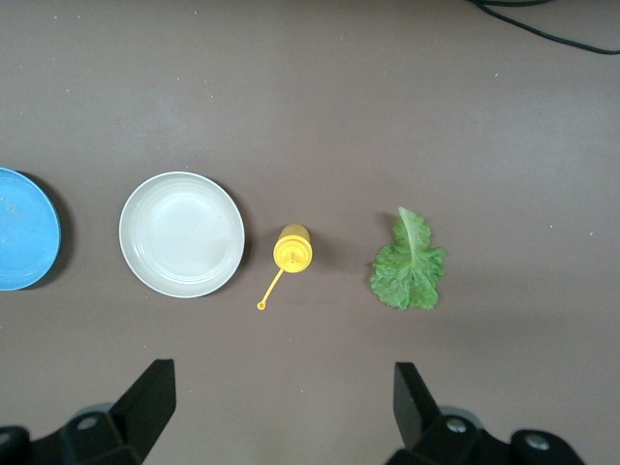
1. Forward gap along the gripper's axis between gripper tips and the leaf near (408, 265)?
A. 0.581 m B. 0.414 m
B
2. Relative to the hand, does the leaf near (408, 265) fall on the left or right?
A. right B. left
A
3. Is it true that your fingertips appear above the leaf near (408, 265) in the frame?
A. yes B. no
B
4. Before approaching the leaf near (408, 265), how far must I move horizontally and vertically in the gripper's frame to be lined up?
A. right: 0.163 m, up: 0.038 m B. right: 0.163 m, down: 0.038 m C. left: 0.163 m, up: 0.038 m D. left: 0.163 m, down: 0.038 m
B
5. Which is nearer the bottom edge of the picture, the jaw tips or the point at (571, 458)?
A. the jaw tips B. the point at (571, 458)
B
